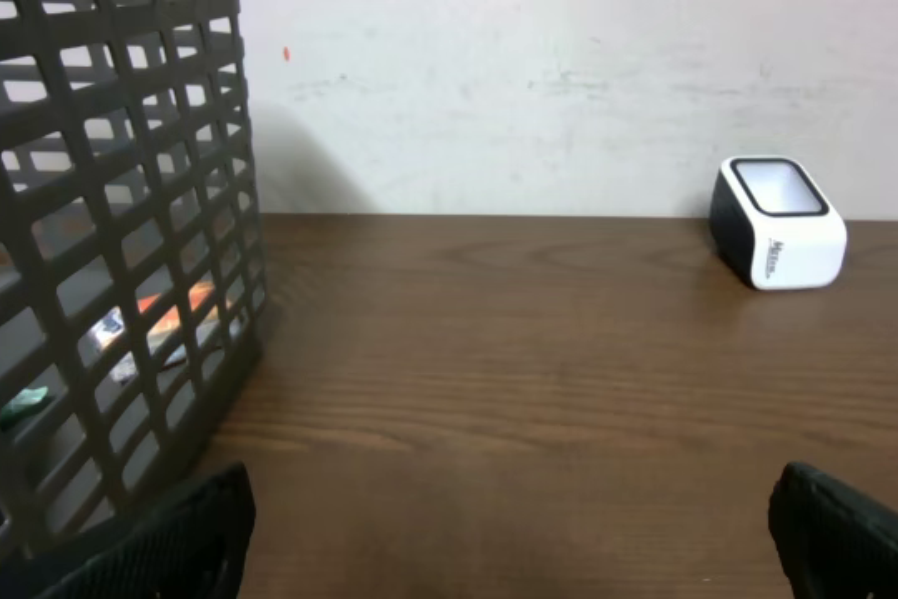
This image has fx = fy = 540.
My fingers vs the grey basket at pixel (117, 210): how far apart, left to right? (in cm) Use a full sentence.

To be in line with the grey basket, the fingertips should slide 15.3 centimetres left.

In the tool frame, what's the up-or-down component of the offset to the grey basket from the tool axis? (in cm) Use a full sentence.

The up/down move of the end effector in its own frame that lines it up with the grey basket is 1.2 centimetres up.

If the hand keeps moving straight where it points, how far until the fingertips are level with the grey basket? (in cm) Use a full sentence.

In the pointing direction, the distance still to close between the jaws and the grey basket is 13.1 centimetres.

